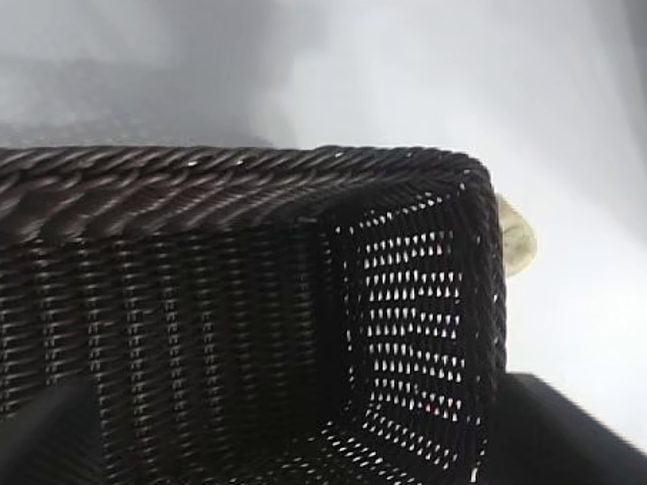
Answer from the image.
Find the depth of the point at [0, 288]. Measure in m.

0.305

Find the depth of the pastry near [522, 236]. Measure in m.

0.471

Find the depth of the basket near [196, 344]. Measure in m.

0.360

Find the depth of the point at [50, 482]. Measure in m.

0.081

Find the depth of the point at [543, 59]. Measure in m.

0.545

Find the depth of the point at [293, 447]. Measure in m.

0.385

